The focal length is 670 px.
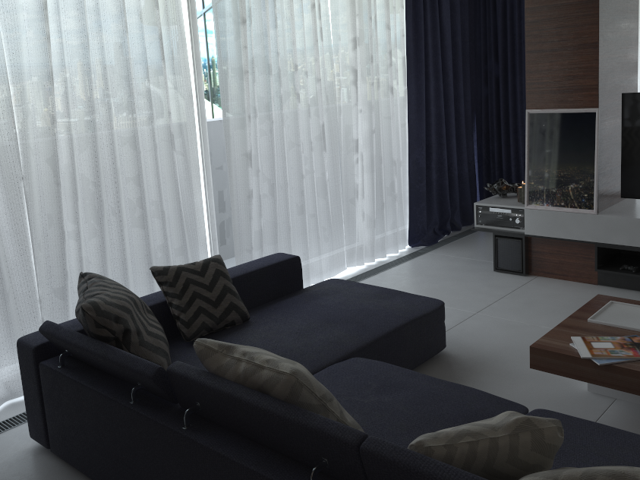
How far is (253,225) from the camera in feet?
14.5

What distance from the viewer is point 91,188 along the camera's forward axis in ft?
11.8

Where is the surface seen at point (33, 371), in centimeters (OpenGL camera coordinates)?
(-120, -55, -285)

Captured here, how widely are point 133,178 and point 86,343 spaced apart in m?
1.46

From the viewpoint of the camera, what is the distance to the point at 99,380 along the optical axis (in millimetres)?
2586

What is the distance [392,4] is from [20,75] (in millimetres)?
3149

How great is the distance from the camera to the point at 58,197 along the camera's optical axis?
135 inches

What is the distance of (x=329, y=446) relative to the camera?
1.81 metres

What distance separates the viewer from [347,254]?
527 centimetres

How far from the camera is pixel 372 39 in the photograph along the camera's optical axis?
514 cm

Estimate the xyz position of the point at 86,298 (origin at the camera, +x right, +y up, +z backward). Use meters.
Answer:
(-0.93, -0.23, -2.69)

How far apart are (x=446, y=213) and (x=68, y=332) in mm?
4216

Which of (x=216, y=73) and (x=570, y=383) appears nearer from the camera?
(x=570, y=383)

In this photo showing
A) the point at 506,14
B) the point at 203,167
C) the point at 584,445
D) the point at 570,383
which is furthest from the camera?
the point at 506,14

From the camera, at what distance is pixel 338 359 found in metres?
2.99

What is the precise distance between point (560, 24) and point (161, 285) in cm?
310

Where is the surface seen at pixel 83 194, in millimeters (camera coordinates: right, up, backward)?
(-1286, 250, -3625)

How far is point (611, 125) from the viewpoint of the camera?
457 centimetres

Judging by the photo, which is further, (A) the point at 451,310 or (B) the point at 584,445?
(A) the point at 451,310

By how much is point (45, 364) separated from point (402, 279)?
2883 mm

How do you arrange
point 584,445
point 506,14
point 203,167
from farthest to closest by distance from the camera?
point 506,14, point 203,167, point 584,445

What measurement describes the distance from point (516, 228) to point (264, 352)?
10.8ft

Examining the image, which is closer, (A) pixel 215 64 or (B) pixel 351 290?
(B) pixel 351 290
